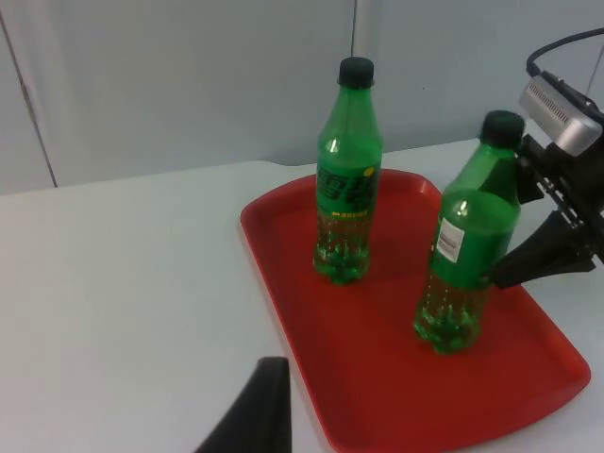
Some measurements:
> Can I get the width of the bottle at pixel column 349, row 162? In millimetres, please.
Looks like 57 millimetres.
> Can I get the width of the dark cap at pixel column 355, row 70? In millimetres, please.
Looks like 27 millimetres.
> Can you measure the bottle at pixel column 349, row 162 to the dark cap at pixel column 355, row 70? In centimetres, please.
Somewhere around 8.1 centimetres.
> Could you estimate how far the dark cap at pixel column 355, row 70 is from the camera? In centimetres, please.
I'd say 47.8 centimetres.
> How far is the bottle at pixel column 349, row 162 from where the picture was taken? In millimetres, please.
Around 518 millimetres.
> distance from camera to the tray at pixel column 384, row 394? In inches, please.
The tray at pixel column 384, row 394 sits about 20.5 inches away.
